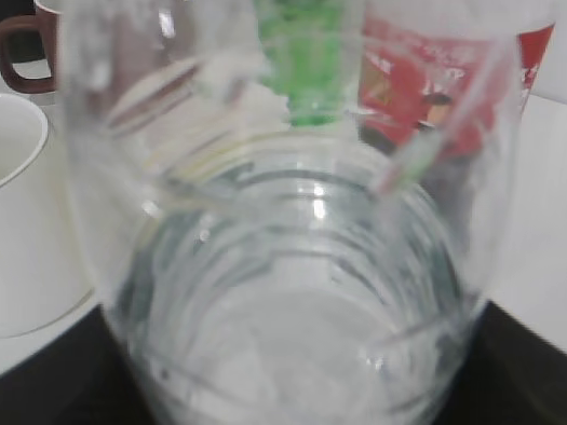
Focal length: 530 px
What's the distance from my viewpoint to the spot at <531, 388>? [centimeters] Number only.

6.9

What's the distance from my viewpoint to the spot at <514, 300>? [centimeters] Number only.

24.2

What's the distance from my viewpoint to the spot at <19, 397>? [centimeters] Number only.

7.0

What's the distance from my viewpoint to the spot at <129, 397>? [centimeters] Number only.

8.1

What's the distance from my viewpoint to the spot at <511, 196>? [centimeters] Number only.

28.9

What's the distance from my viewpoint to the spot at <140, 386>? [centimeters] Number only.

8.8

